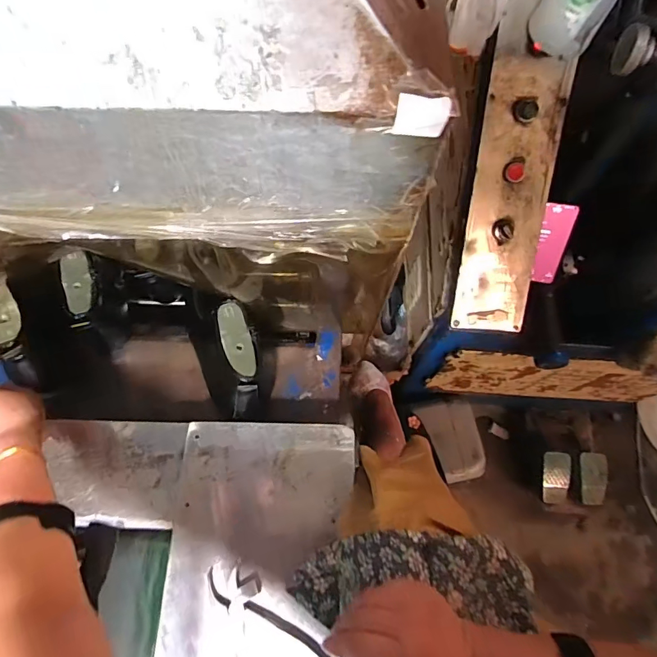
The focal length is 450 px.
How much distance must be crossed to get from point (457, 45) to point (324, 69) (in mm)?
515

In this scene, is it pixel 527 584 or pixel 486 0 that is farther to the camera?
pixel 486 0

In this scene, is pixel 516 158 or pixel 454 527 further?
pixel 516 158

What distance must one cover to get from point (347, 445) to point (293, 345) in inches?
7.96

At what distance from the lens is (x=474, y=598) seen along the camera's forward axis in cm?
46.0

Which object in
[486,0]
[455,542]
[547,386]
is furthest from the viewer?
[547,386]

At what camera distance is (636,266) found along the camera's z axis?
799mm

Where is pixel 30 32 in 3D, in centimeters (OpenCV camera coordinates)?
(-15.0, -14.9, 22.4)

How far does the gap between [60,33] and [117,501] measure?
1.693 feet

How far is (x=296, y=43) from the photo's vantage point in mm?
230

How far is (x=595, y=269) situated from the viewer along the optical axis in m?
0.89

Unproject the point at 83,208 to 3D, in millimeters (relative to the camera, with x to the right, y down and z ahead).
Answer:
(-193, -95, 351)

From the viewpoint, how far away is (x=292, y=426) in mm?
592

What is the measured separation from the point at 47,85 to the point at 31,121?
0.03 metres

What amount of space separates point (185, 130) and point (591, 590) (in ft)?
5.15

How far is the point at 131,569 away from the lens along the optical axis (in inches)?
21.31

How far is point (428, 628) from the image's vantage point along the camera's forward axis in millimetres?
384

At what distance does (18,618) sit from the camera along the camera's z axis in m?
0.30

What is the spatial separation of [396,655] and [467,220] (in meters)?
0.61

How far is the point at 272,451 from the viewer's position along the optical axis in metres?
0.59

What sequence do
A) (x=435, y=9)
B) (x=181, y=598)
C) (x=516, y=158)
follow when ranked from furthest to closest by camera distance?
(x=516, y=158) > (x=181, y=598) > (x=435, y=9)

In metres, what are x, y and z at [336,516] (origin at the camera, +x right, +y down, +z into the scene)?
(0.010, 0.237, 0.561)
